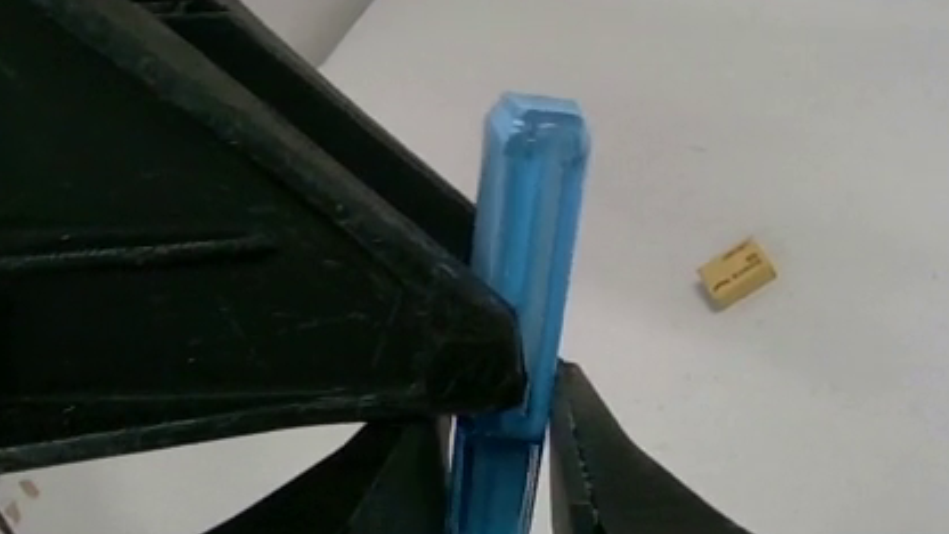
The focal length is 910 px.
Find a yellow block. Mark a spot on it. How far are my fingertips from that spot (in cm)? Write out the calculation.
Where the fingertips would meet: at (499, 385), depth ≈ 14.9 cm
Yellow block: at (733, 274), depth ≈ 43.4 cm
Ahead = object depth - fingertip depth = 43.4 - 14.9 = 28.5 cm
Right of the fingertips ≈ 10.2 cm
Down from the fingertips ≈ -1.6 cm
Total distance = √(ahead² + right² + down²) = √(28.5² + 10.2² + (-1.6)²) = 30.3 cm
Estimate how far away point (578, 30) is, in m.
0.62
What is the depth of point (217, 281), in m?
0.11
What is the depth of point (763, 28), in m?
0.53
